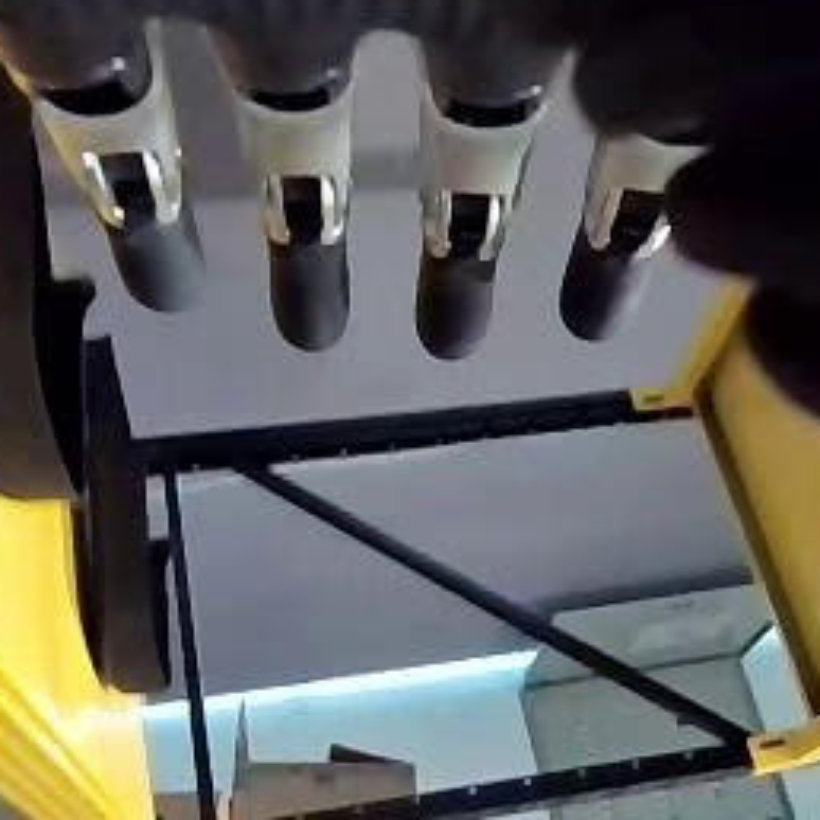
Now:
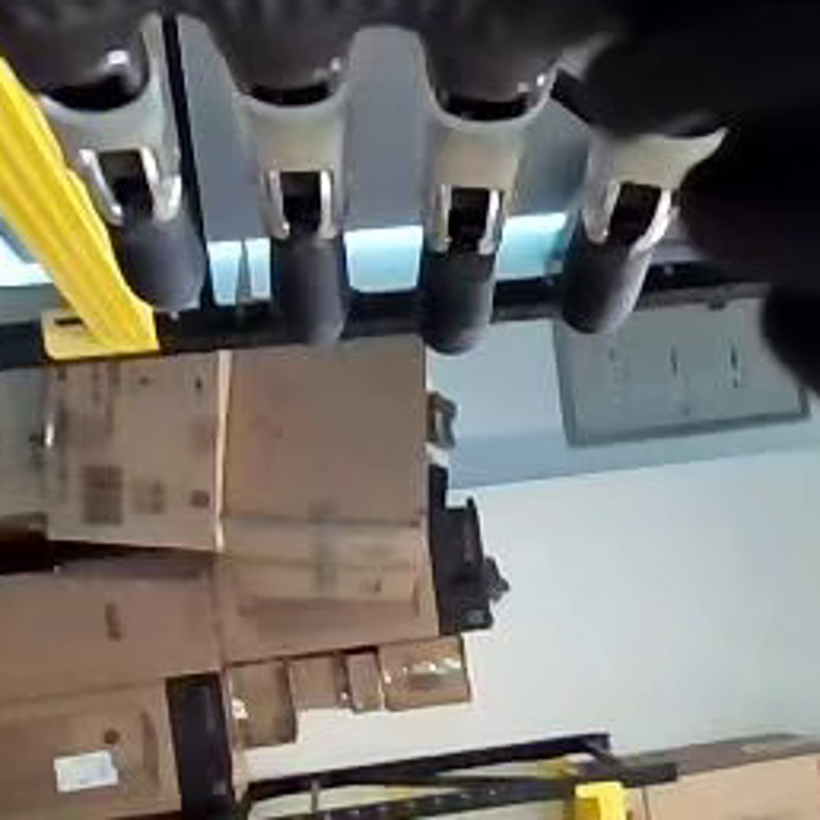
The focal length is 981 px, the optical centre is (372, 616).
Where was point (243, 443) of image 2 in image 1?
out of view
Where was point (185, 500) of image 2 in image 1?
out of view
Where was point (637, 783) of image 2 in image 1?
out of view
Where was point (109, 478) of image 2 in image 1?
out of view
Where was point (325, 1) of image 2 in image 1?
on the gripper
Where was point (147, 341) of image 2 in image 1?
out of view
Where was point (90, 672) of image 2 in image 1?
out of view
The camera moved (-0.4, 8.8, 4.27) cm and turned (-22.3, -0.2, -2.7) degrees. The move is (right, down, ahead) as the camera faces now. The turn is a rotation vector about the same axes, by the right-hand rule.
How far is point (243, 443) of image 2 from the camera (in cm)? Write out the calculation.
Match in image 1: out of view, so can't triangulate
Estimated depth ≈ 130.8 cm
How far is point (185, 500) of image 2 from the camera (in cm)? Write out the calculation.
Match in image 1: out of view, so can't triangulate
Estimated depth ≈ 126.3 cm
